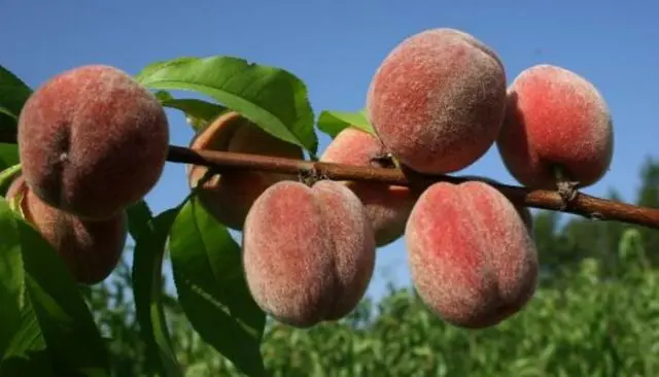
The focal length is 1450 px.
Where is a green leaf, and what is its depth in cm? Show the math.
Location: (243, 92)
Endpoints: (150, 65), (313, 118)
Size in pixels = sqrt((313 - 150)**2 + (118 - 65)**2) = 171 px
Actual size ~ 8.3 cm
Distance = focal length * actual size / size in pixels = 1450 * 8.3 / 171 = 70.4 cm
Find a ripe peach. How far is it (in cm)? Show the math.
Location: (92, 141)
Endpoints: (50, 205), (133, 79)
Size in pixels = sqrt((133 - 50)**2 + (205 - 79)**2) = 151 px
Actual size ~ 6.2 cm
Distance = focal length * actual size / size in pixels = 1450 * 6.2 / 151 = 59.5 cm
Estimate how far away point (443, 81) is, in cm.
63.2
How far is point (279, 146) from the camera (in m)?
0.697
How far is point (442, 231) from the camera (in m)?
0.620
